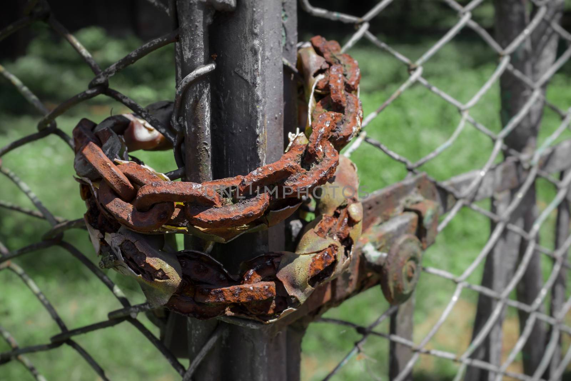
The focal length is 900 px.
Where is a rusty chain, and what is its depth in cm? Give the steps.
Position in the image: (228, 202)
Edge pixels: (94, 244), (352, 164)
Span in pixels = √((352 - 94)² + (244 - 164)²) = 270 px
Actual span ≈ 14.0 cm
Distance from the camera = focal length · actual span / span in pixels = 900 · 14.0 / 270 = 46.7 cm
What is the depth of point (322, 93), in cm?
51.4
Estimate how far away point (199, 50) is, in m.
0.47
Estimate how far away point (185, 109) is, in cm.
48.3
